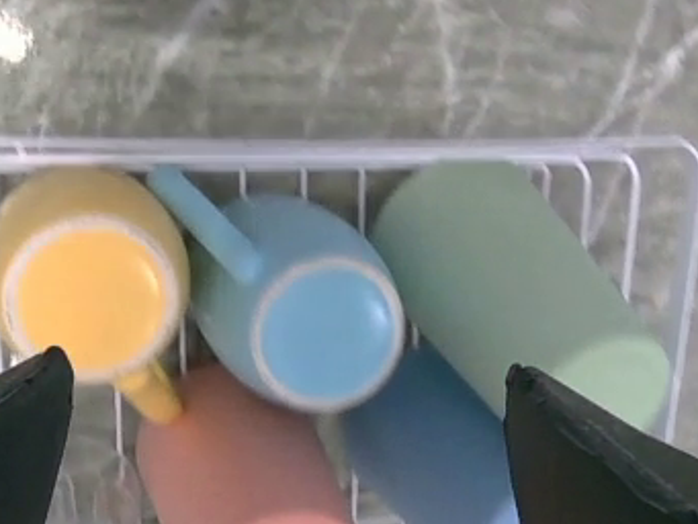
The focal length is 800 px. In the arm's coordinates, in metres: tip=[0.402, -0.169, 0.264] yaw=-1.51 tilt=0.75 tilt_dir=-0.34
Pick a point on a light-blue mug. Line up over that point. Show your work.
Light-blue mug: pixel (295, 308)
Going straight down, the gripper lands at: (172, 262)
Offset right in the picture ≈ 0.042 m
Offset up in the picture ≈ -0.018 m
Picture right, in the arm's axes = (cos(yaw), sin(yaw)) = (cos(-1.51), sin(-1.51)) = (0.061, -0.998)
Picture up, in the arm's axes = (-sin(yaw), cos(yaw)) = (0.998, 0.061)
Move = offset right × picture right + offset up × picture up = 0.042 × (0.061, -0.998) + (-0.018) × (0.998, 0.061) = (-0.015, -0.043) m
New position = tip + move = (0.402, -0.169) + (-0.015, -0.043) = (0.387, -0.212) m
Distance to move = √((-0.015)² + (-0.043)²) = 0.046 m
Lined up to begin with (within 0.02 m)? 0.046 ≥ 0.02, so no
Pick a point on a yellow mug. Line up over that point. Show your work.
Yellow mug: pixel (82, 252)
Going straight down, the gripper lands at: (172, 262)
Offset right in the picture ≈ -0.029 m
Offset up in the picture ≈ 0.005 m
Picture right, in the arm's axes = (cos(yaw), sin(yaw)) = (cos(-1.51), sin(-1.51)) = (0.061, -0.998)
Picture up, in the arm's axes = (-sin(yaw), cos(yaw)) = (0.998, 0.061)
Move = offset right × picture right + offset up × picture up = -0.029 × (0.061, -0.998) + 0.005 × (0.998, 0.061) = (0.003, 0.029) m
New position = tip + move = (0.402, -0.169) + (0.003, 0.029) = (0.405, -0.140) m
Distance to move = √(0.003² + 0.029²) = 0.029 m
Lined up to begin with (within 0.02 m)? 0.029 ≥ 0.02, so no
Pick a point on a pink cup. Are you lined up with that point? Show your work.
Pink cup: pixel (236, 473)
Going straight down, the gripper lands at: (172, 262)
Offset right in the picture ≈ 0.022 m
Offset up in the picture ≈ -0.081 m
Picture right, in the arm's axes = (cos(yaw), sin(yaw)) = (cos(-1.51), sin(-1.51)) = (0.061, -0.998)
Picture up, in the arm's axes = (-sin(yaw), cos(yaw)) = (0.998, 0.061)
Move = offset right × picture right + offset up × picture up = 0.022 × (0.061, -0.998) + (-0.081) × (0.998, 0.061) = (-0.079, -0.027) m
New position = tip + move = (0.402, -0.169) + (-0.079, -0.027) = (0.323, -0.196) m
Distance to move = √((-0.079)² + (-0.027)²) = 0.083 m
Lined up (within 0.02 m)? 0.083 ≥ 0.02, so no
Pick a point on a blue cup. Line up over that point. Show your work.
Blue cup: pixel (424, 443)
Going straight down, the gripper lands at: (172, 262)
Offset right in the picture ≈ 0.111 m
Offset up in the picture ≈ -0.090 m
Picture right, in the arm's axes = (cos(yaw), sin(yaw)) = (cos(-1.51), sin(-1.51)) = (0.061, -0.998)
Picture up, in the arm's axes = (-sin(yaw), cos(yaw)) = (0.998, 0.061)
Move = offset right × picture right + offset up × picture up = 0.111 × (0.061, -0.998) + (-0.090) × (0.998, 0.061) = (-0.083, -0.116) m
New position = tip + move = (0.402, -0.169) + (-0.083, -0.116) = (0.319, -0.285) m
Distance to move = √((-0.083)² + (-0.116)²) = 0.143 m
Lined up to begin with (within 0.02 m)? 0.143 ≥ 0.02, so no
